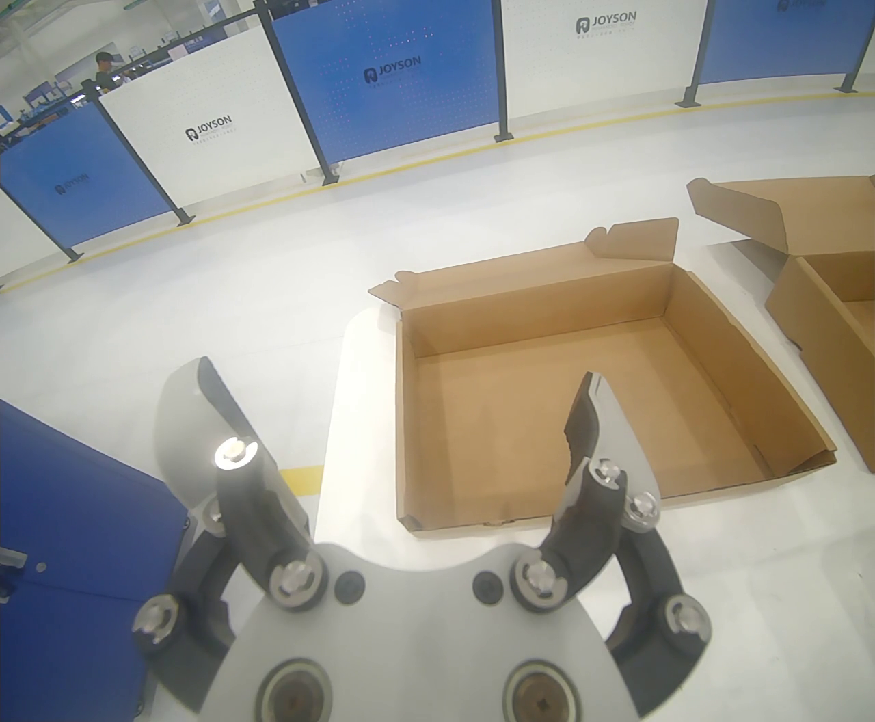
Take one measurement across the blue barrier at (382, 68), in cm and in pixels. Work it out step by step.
Actual span: about 144.4 cm
Edge pixels: (298, 90), (494, 41)
Apparent span = sqrt((494 - 298)^2 + (90 - 41)^2) = 202 px
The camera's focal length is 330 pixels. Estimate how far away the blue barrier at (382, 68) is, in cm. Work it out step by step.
Depth = focal length * actual span / apparent span = 330 * 144.4 / 202 = 235.9 cm
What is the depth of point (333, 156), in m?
2.721
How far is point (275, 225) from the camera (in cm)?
248.5
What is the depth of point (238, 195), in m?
2.939
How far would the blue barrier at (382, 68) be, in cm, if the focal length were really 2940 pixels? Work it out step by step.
Depth = focal length * actual span / apparent span = 2940 * 144.4 / 202 = 2101.7 cm
